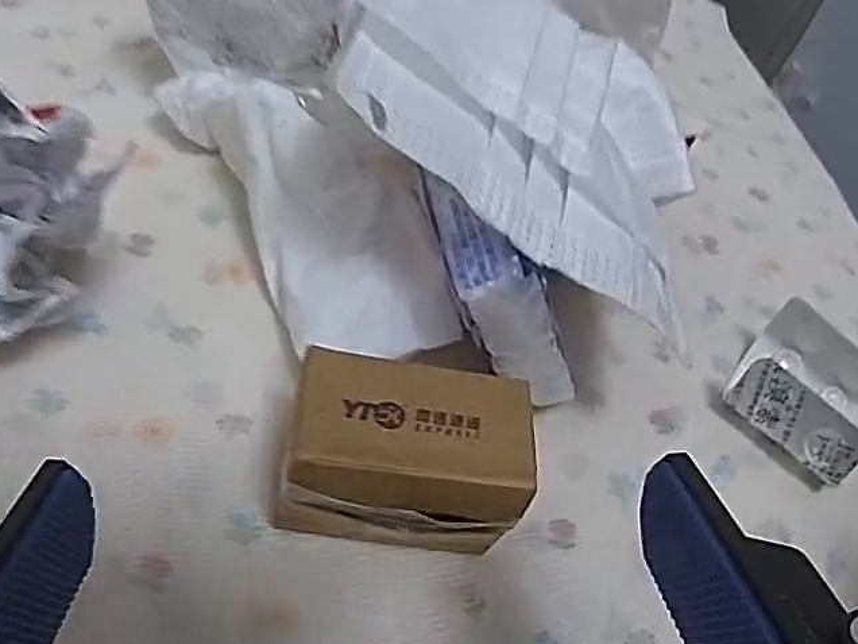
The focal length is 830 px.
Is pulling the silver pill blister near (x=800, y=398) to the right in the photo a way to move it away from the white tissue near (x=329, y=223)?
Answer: yes
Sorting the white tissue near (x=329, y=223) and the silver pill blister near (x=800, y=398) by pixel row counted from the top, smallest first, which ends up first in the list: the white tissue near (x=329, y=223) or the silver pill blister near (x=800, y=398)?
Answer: the white tissue
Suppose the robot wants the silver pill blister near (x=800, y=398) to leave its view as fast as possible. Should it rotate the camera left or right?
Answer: left
